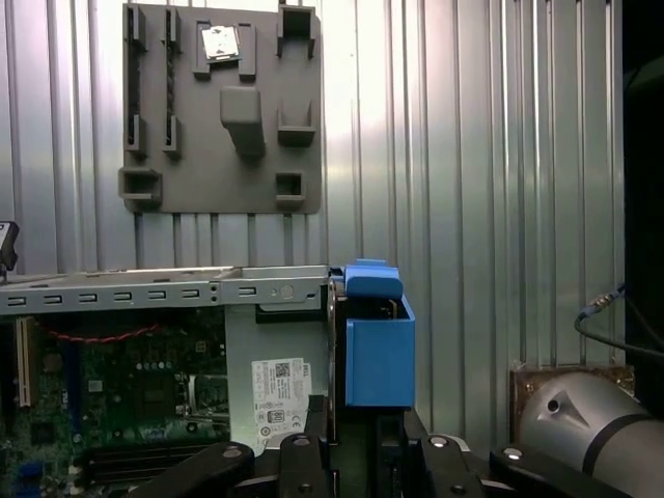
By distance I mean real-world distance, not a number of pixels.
I'd like to know the distance between the spot at pixel (62, 479) and the spot at pixel (22, 20). Reply in plain English.
Answer: My estimate is 467 millimeters.
Determine whether the spot at pixel (221, 310) or the spot at pixel (122, 308) is closer to the camera. Reply in plain English.
Answer: Should be the spot at pixel (122, 308).
From this vantage point, how far off is the spot at pixel (578, 369)? Reply in plain English.
Answer: Maybe 496 millimeters.
The spot at pixel (62, 479) is less than 190 millimeters from camera, true?
Answer: No.
